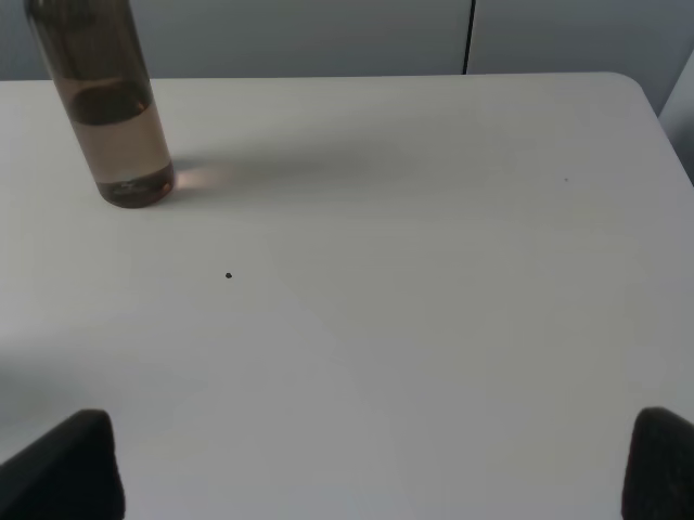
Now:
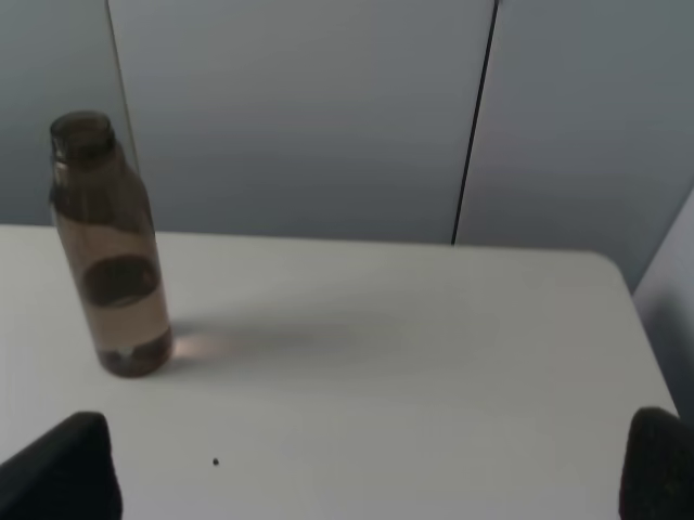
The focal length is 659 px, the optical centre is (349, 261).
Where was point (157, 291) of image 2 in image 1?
[151, 112]
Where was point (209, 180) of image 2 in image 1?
[202, 30]
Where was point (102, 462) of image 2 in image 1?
on the gripper
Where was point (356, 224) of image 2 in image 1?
[360, 72]
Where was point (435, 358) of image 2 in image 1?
[447, 177]
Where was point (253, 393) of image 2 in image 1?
[261, 218]
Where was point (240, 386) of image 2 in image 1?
[247, 212]
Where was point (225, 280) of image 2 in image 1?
[224, 118]
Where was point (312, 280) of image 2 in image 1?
[316, 113]
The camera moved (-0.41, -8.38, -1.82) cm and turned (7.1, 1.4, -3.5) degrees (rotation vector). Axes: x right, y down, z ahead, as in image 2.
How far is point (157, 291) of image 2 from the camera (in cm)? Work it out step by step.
In image 1: (151, 112)
Lens distortion: small
With the camera's turn undone = (151, 112) rotated by (-7.1, -1.4, 3.5) degrees = (145, 183)
Shift in y = 183 - 291 = -108 px
Pixels from centre = 183 - 261 = -78 px
Depth = (focal length * move down - pixels from centre * move ahead) / shift = (659 * (-8.38) - (-78) * (-1.82)) / (-108) = (-5522.42 - 141.96) / (-108) = -5664.38 / (-108) = 52.4 cm
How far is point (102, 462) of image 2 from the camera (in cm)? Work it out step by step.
In image 1: it moves with the camera, so can't triangulate
Depth by eye ≈ 11.2 cm
